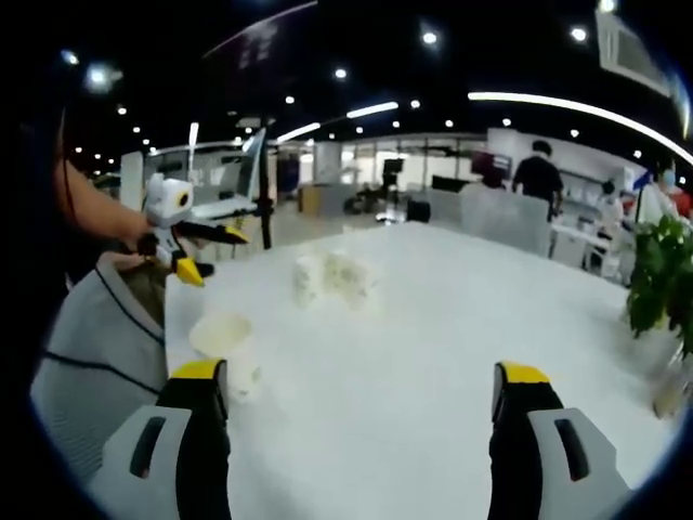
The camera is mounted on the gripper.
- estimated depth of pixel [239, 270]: 55.3 cm
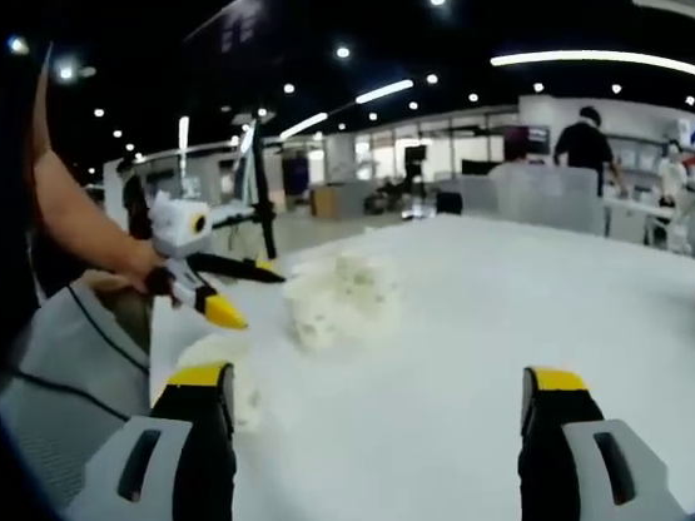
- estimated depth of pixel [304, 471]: 16.4 cm
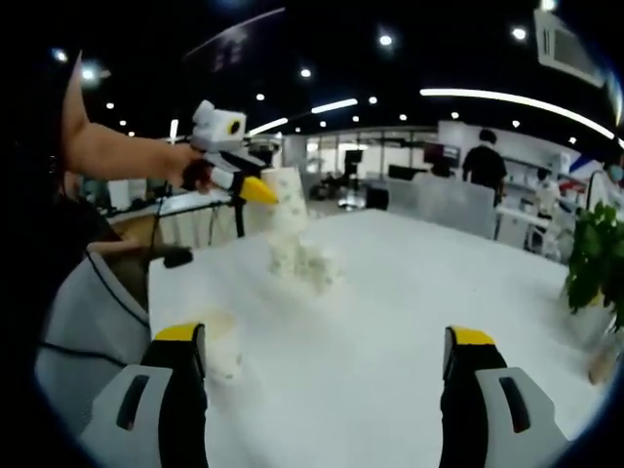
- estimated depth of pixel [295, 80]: 310.6 cm
